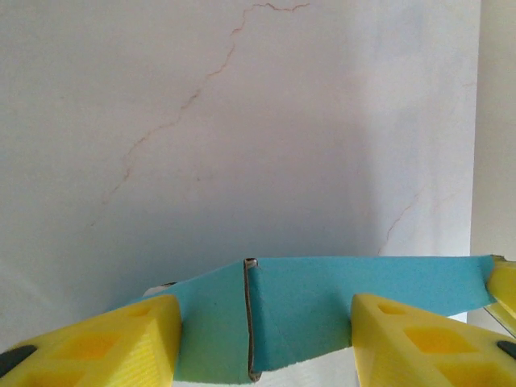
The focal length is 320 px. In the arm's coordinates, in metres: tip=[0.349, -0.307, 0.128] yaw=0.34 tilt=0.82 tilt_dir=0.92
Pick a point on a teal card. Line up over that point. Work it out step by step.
Teal card: at (306, 298)
Where the gripper would land: (263, 311)
Gap right in the picture ≈ 0.008 m
Gap up in the picture ≈ 0.005 m
Picture right, in the arm's axes = (cos(yaw), sin(yaw)) = (cos(0.34), sin(0.34)) = (0.943, 0.333)
Picture up, in the arm's axes = (-sin(yaw), cos(yaw)) = (-0.333, 0.943)
Move = gap right · picture right + gap up · picture up = 0.008 · (0.943, 0.333) + 0.005 · (-0.333, 0.943) = (0.006, 0.007) m
New position = tip + move = (0.349, -0.307) + (0.006, 0.007) = (0.355, -0.300) m
Length of the move = √(0.006² + 0.007²) = 0.009 m
Lined up before moving (within 0.02 m)? 0.009 < 0.02, so yes
